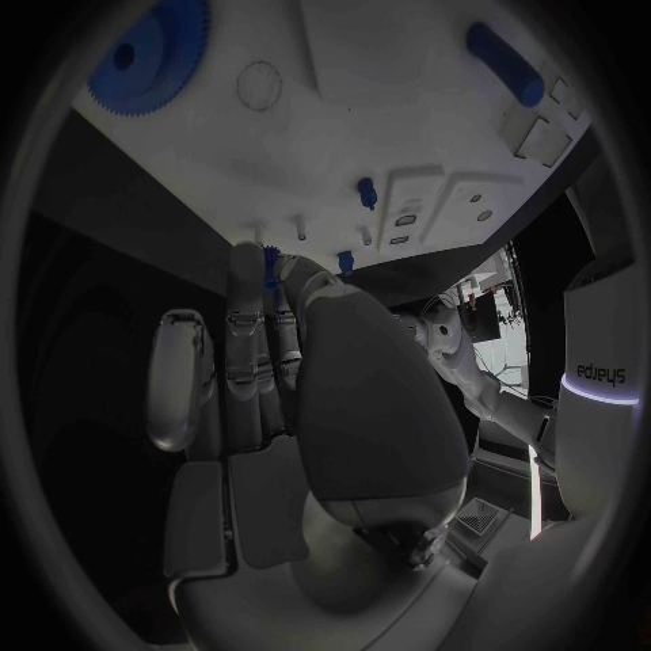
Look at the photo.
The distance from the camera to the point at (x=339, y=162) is 11 centimeters.
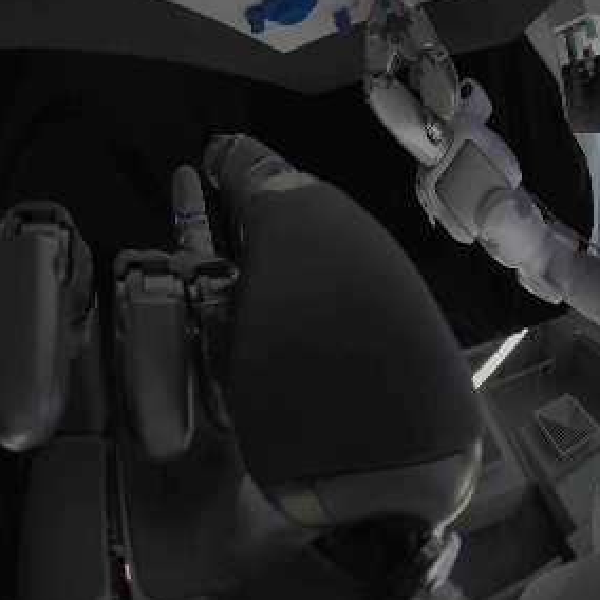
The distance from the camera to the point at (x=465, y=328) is 122 centimeters.
